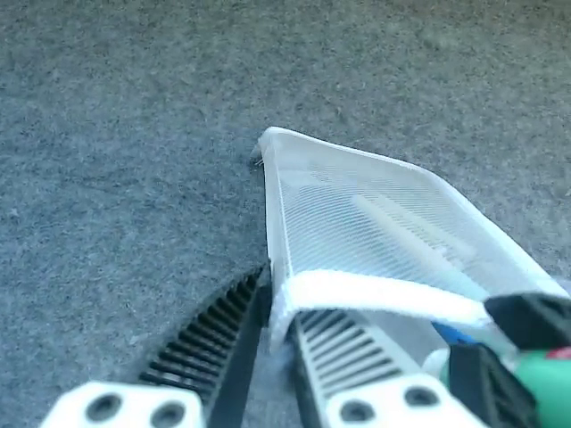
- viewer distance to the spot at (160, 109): 12 inches
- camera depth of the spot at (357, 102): 13 inches
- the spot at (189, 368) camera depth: 4 inches
